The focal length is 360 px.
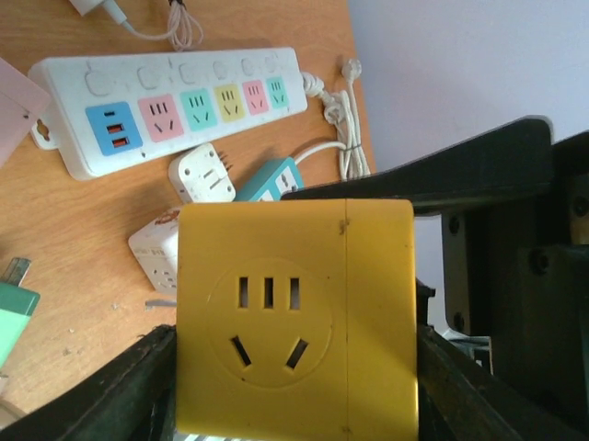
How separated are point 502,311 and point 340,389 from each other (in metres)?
0.081

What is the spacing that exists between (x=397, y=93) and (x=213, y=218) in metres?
0.695

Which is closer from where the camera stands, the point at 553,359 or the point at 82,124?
the point at 553,359

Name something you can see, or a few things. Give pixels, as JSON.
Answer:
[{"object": "bundled cord", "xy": [345, 129]}]

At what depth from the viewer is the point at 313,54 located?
1.780 feet

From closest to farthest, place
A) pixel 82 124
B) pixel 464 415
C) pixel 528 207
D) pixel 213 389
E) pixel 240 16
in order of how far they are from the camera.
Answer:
pixel 464 415 → pixel 213 389 → pixel 528 207 → pixel 82 124 → pixel 240 16

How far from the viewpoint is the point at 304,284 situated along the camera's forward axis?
0.086 metres

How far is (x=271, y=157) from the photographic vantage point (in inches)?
17.68

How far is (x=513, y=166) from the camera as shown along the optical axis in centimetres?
9.9

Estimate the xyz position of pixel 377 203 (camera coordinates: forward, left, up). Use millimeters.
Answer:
(87, -21, 3)

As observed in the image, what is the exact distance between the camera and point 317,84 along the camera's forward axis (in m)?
0.494

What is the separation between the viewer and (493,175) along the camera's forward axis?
0.328 ft

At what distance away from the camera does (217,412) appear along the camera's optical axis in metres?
0.086

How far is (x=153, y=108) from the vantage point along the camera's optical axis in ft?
0.924

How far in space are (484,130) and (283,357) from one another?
27.25 inches

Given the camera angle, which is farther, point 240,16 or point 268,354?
point 240,16

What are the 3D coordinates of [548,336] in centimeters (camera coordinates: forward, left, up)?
(10.1, -7.3, -3.4)

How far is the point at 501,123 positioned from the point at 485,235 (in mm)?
600
